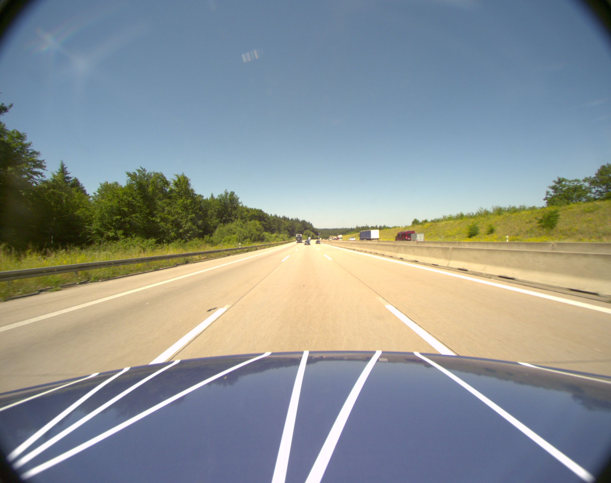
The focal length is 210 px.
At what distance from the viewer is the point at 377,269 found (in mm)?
11444

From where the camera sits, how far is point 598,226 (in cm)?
2430

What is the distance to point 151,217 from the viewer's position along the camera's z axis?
3950cm

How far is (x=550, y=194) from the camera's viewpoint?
53816mm

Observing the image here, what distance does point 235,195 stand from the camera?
76002 millimetres

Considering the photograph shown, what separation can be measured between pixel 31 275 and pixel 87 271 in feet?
6.01

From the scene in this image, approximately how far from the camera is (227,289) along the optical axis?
25.3 feet

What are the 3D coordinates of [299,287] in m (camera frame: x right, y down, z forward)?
(-0.26, 1.54, 7.52)

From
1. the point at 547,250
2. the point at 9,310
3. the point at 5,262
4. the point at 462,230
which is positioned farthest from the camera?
the point at 462,230

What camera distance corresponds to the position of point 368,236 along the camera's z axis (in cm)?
7363

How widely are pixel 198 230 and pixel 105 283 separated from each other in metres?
43.6

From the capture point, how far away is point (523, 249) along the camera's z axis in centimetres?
1089

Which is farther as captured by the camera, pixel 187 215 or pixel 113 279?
pixel 187 215

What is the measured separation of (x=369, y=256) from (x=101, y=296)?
17274mm

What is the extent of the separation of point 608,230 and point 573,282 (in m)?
30.2

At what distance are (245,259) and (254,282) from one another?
12.0 metres

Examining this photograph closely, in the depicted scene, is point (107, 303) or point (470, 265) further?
point (470, 265)

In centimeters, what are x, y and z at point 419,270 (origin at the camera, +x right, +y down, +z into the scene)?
(550, 129, 1052)

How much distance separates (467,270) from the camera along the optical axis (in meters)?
9.16

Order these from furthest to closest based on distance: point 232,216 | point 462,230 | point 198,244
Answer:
point 232,216 > point 462,230 > point 198,244

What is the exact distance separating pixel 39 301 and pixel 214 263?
419 inches

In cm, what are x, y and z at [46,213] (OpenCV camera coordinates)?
(-3868, -458, 3194)

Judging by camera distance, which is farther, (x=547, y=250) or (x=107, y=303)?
(x=547, y=250)
